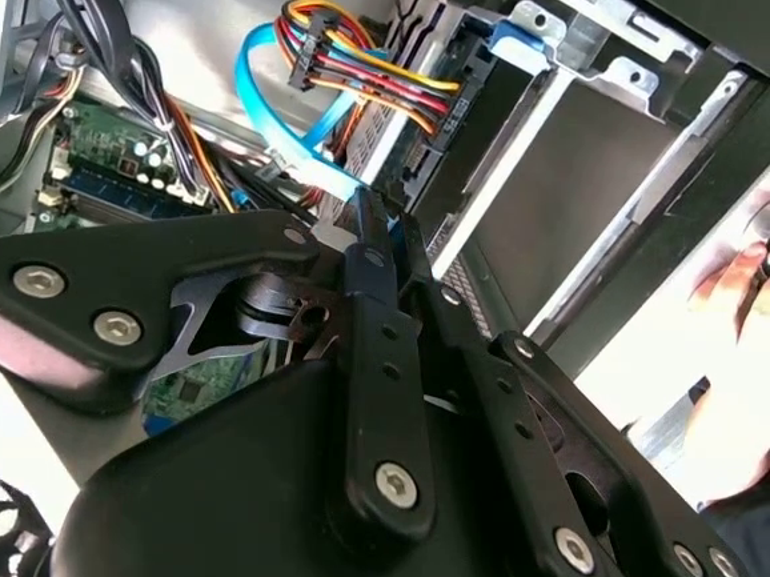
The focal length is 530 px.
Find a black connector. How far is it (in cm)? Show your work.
Location: (324, 20)
Endpoints: (299, 90), (328, 11)
Size in pixels = sqrt((328 - 299)^2 + (90 - 11)^2) = 84 px
True size: about 2.4 cm
Depth = focal length * true size / size in pixels = 530 * 2.4 / 84 = 15.1 cm
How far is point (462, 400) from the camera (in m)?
0.10
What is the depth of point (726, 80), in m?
0.15
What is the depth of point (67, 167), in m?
0.30
